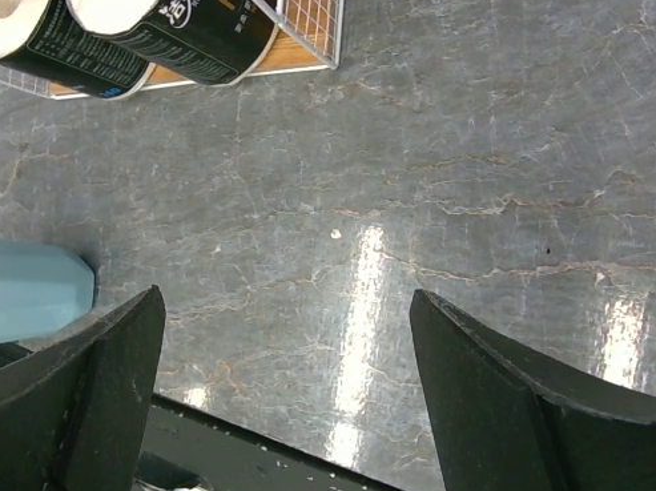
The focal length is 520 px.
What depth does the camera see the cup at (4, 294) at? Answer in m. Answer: 0.355 m
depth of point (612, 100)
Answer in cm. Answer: 29.1 cm
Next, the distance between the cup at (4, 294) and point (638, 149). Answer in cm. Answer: 41.2 cm
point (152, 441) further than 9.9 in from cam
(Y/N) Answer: Y
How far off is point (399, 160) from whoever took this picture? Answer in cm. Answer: 33.9 cm
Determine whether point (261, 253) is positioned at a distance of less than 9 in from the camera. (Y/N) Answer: N
